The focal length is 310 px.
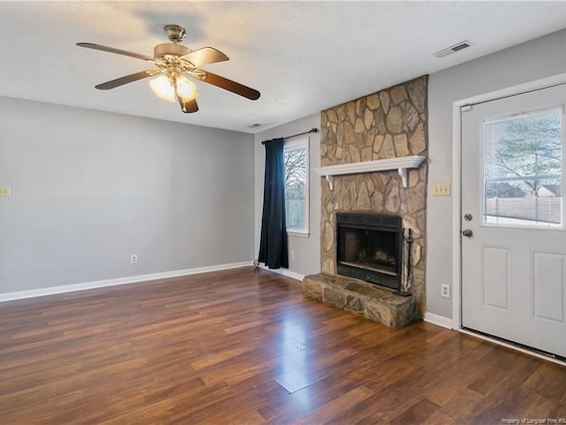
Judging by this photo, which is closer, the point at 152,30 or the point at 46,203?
the point at 152,30

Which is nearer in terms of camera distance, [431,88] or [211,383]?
[211,383]

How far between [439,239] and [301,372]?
185 centimetres

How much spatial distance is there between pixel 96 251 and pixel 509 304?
16.1 ft

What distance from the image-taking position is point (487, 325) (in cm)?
272

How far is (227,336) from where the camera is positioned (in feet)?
9.24

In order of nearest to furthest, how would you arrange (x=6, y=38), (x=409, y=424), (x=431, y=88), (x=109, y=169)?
(x=409, y=424) < (x=6, y=38) < (x=431, y=88) < (x=109, y=169)

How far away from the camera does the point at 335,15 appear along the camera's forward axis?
2.10 m

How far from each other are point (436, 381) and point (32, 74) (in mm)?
4469

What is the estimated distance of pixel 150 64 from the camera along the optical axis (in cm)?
297

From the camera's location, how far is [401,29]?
2266mm

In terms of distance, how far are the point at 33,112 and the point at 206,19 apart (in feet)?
10.7

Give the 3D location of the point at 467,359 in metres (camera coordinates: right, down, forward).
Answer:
(1.42, 1.13, 2.37)

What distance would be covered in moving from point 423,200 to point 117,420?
3038 millimetres

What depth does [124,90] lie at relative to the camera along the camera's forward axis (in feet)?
11.9

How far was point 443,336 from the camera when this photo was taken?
9.14 ft

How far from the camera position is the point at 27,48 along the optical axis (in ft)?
8.65

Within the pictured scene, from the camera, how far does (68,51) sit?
2688mm

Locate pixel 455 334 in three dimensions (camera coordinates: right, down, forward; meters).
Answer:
(1.58, 1.12, 2.83)

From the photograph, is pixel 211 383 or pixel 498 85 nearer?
pixel 211 383

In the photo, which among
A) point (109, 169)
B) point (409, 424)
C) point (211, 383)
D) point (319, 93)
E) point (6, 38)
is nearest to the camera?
point (409, 424)

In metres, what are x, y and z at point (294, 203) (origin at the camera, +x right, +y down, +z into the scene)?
(0.19, -0.15, 5.12)

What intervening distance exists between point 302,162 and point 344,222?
1.34 metres
